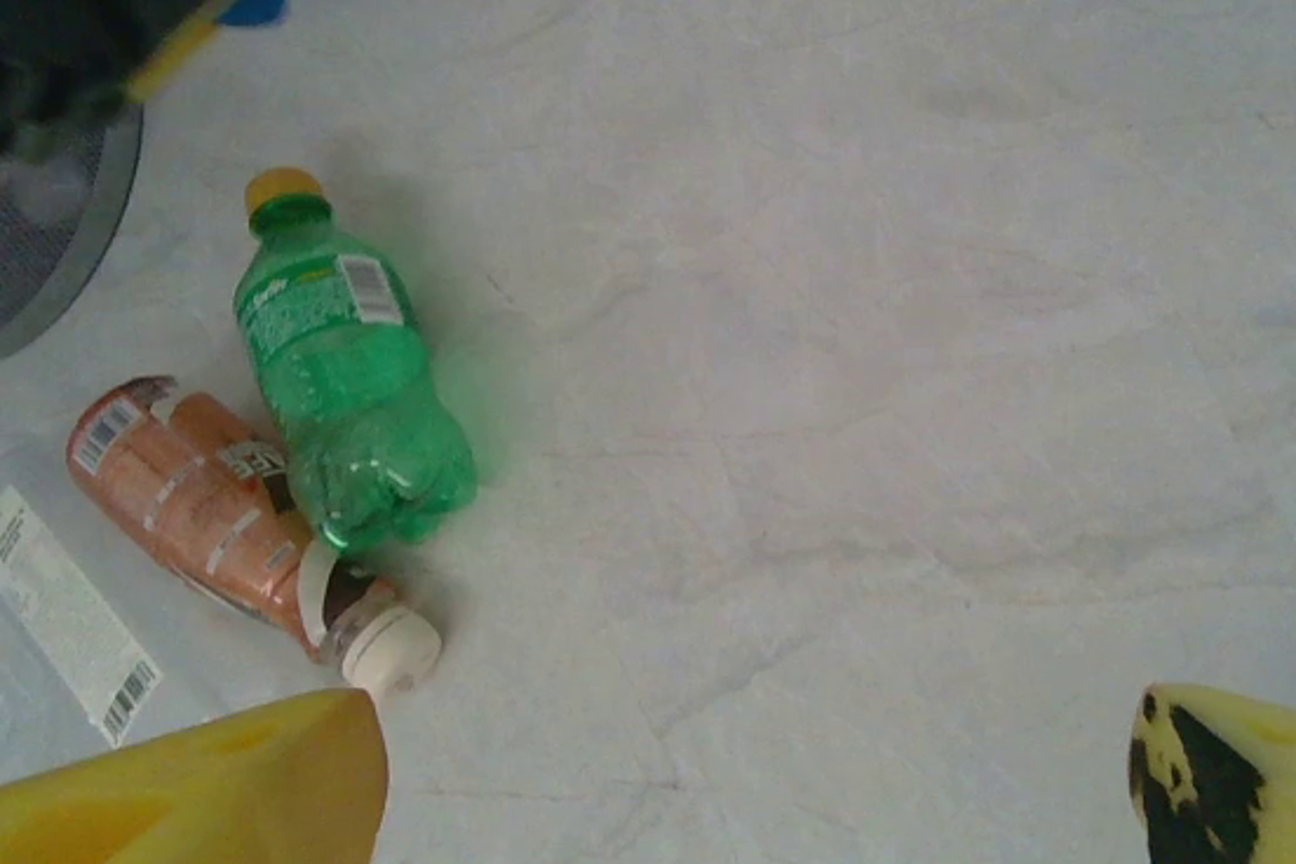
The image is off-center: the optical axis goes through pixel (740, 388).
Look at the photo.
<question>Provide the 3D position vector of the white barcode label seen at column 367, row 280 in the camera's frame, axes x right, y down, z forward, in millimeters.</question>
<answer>[-136, -39, 334]</answer>
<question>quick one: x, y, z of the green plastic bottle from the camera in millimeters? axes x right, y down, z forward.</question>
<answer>[-122, 27, 314]</answer>
